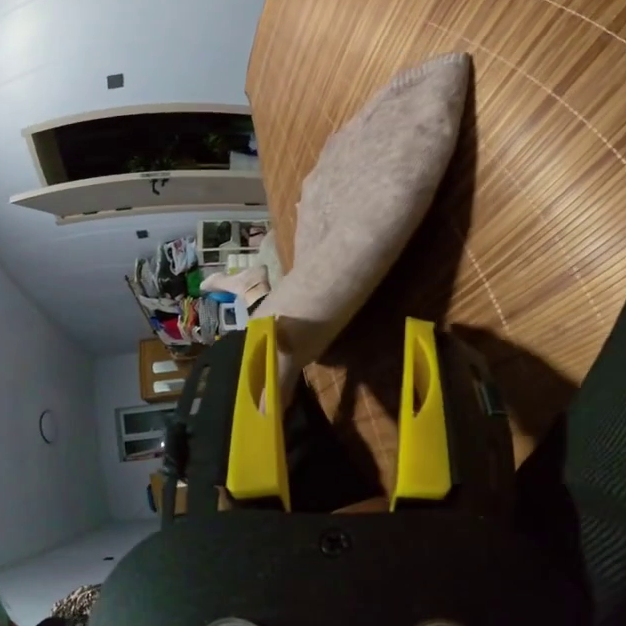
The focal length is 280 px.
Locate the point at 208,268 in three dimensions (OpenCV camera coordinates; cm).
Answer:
(-116.8, -49.8, 300.2)

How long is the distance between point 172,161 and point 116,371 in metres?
4.521

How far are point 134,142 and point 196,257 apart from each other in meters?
1.759

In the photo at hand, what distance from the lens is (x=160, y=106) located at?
169.9 centimetres

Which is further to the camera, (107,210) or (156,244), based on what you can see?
(156,244)

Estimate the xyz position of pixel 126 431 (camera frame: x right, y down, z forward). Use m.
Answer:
(-3.982, 2.375, 4.848)

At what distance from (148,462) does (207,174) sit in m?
5.531

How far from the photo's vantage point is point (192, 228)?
3.025m

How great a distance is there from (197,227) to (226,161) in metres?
1.403

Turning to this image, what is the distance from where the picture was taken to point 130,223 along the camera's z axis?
2.684m

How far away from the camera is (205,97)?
5.750 ft

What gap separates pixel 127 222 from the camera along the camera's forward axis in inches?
104.62

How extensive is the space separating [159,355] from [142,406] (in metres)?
1.318

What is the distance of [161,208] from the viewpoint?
2660 mm

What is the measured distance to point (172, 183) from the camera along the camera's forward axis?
1.909m

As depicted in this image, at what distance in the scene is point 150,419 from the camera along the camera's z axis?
505.9 centimetres

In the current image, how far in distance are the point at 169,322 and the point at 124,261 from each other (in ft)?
3.275

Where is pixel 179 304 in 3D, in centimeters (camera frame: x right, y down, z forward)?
(-160.1, -11.5, 316.4)

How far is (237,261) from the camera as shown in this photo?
294.4 cm
